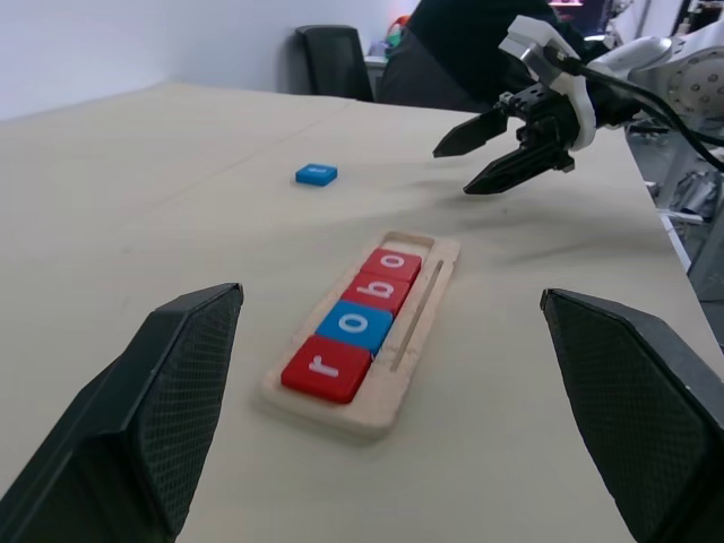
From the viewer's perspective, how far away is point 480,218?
1.203ft

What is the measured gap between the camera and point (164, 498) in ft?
0.213

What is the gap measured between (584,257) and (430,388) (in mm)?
181

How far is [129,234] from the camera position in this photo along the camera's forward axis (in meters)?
0.333

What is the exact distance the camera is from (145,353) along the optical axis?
6.6 centimetres

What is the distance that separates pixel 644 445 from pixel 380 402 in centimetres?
13.5

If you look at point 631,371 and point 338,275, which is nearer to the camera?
point 631,371

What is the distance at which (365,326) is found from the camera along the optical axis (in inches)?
9.05

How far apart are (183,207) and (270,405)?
0.242 m

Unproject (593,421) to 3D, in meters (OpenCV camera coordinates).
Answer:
(0.043, 0.027, 0.081)

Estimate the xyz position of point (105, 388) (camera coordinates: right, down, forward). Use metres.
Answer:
(-0.035, 0.016, 0.061)

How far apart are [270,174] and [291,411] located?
1.012 ft

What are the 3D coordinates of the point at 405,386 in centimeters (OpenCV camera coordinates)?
(2.0, 5.1, 20.3)

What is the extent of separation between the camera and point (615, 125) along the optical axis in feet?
1.196

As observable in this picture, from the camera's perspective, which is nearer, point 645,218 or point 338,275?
point 338,275

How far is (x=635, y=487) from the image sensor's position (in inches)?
2.74

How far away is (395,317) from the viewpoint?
242 millimetres

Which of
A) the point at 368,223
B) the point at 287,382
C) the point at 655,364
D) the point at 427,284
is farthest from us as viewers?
the point at 368,223

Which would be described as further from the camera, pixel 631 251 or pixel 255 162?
pixel 255 162

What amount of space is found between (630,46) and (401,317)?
11.37 inches

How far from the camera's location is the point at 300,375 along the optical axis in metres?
0.200

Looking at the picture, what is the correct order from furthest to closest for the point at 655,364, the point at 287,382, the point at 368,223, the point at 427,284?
the point at 368,223, the point at 427,284, the point at 287,382, the point at 655,364

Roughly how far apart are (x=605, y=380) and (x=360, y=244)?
25.5 cm
